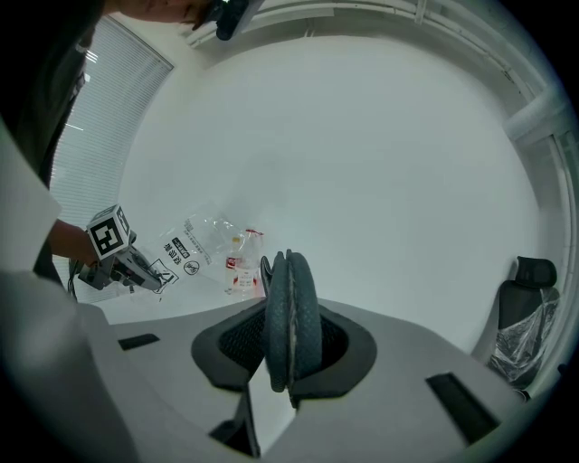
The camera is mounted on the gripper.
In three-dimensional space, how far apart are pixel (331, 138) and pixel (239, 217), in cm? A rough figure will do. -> Around 48 centimetres.
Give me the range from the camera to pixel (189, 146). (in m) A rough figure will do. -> Around 0.61 metres.
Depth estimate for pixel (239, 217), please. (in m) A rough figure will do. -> Around 0.55 metres.
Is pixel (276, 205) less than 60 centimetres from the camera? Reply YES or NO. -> YES.
